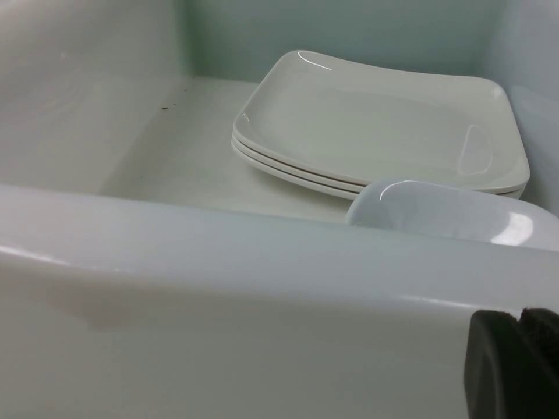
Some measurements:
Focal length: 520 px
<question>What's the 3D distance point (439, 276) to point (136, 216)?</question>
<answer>About 8 centimetres.</answer>
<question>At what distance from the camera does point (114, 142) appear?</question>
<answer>About 44 centimetres.</answer>
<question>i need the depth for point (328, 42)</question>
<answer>About 57 centimetres.</answer>
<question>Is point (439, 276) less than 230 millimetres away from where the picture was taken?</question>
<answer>Yes.</answer>
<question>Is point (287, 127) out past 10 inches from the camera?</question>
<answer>Yes.</answer>
